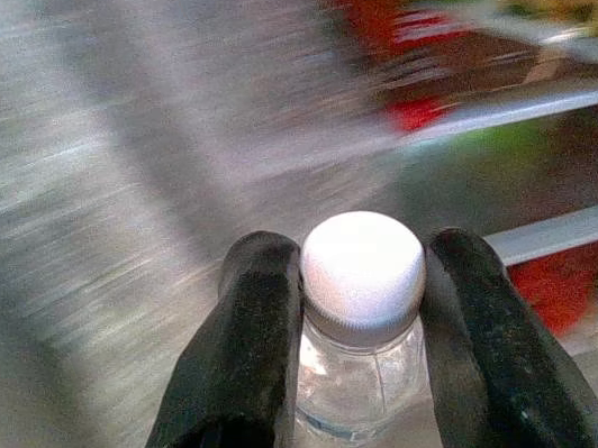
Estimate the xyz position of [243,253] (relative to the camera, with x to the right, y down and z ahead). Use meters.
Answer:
(-0.010, 0.005, 0.086)

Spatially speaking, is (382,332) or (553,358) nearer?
(553,358)

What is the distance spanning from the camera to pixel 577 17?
0.235 metres

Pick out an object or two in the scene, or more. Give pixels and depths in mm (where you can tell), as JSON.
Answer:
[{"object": "clear bottle", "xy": [359, 336]}, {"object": "white-capped bottle", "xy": [363, 302], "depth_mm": 87}]

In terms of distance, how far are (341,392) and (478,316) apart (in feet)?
0.174

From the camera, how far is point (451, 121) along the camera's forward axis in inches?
9.30

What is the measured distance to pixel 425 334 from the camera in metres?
0.092

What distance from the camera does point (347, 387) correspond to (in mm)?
107

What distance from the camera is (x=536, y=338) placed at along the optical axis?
62 millimetres

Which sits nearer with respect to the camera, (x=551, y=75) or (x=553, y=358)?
(x=553, y=358)

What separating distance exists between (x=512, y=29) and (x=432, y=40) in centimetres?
4.4

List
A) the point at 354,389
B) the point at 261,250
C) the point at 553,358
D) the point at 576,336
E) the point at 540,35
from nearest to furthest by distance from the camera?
1. the point at 553,358
2. the point at 261,250
3. the point at 354,389
4. the point at 540,35
5. the point at 576,336

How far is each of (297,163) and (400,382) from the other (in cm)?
14.8

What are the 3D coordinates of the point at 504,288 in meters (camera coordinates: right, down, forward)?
(0.033, 0.010, 0.072)

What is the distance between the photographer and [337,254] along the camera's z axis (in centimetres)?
9.1

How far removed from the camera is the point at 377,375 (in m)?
0.103

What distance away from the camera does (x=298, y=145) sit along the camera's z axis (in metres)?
0.234
